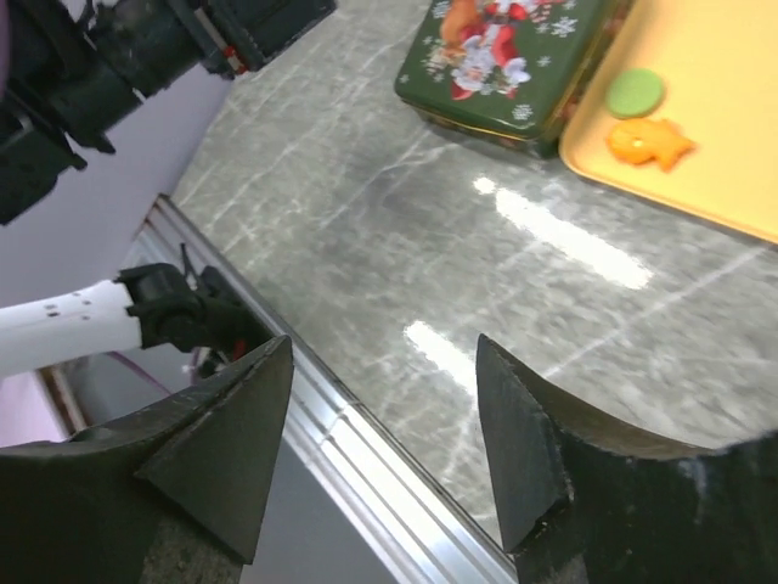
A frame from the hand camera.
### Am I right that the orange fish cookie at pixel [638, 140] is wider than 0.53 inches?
Yes.

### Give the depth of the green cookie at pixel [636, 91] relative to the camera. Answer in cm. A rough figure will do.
41 centimetres or so.

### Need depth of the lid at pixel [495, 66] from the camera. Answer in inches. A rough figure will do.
It's roughly 17 inches from the lens.

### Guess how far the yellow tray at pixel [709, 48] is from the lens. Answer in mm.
It's roughly 391 millimetres from the lens.

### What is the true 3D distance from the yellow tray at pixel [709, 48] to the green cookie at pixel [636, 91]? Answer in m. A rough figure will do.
0.06 metres or so.

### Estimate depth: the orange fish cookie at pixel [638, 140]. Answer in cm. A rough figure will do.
Its depth is about 40 centimetres.

